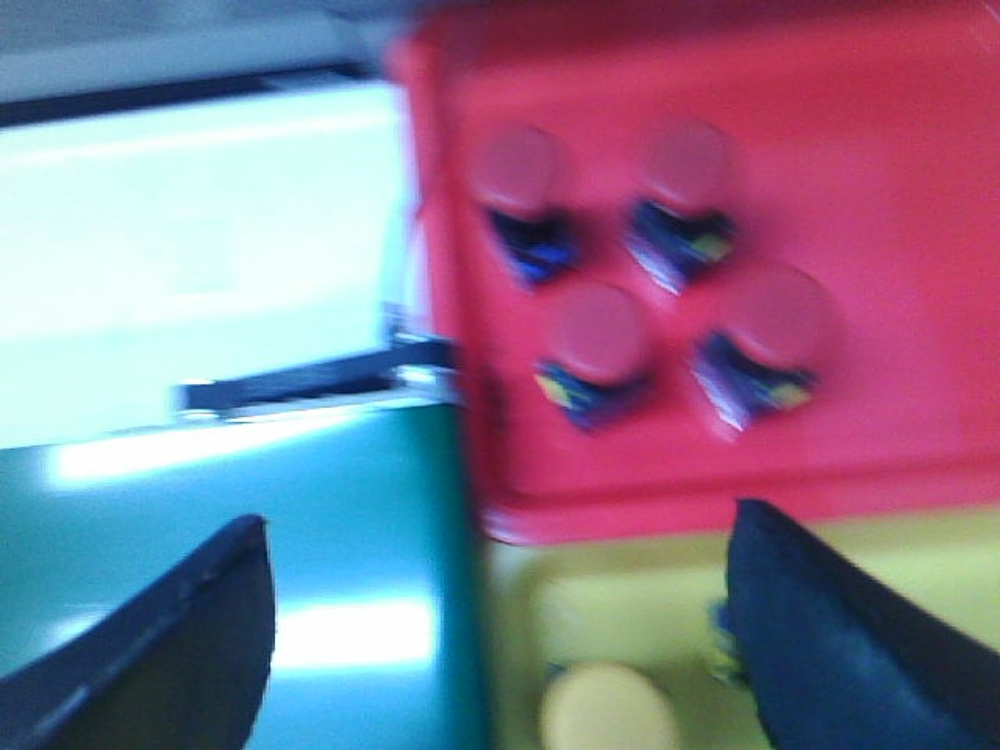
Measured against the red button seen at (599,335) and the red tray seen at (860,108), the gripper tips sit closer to the red button.
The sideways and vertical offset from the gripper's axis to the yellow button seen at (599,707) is 2.8 centimeters to the right and 11.2 centimeters down.
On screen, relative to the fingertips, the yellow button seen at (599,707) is lower.
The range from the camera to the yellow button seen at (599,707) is 23.6 centimeters.
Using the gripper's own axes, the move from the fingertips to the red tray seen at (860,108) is 17.4 centimeters to the right, 5.1 centimeters up and 30.3 centimeters forward.
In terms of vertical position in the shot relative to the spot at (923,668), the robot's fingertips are further up.
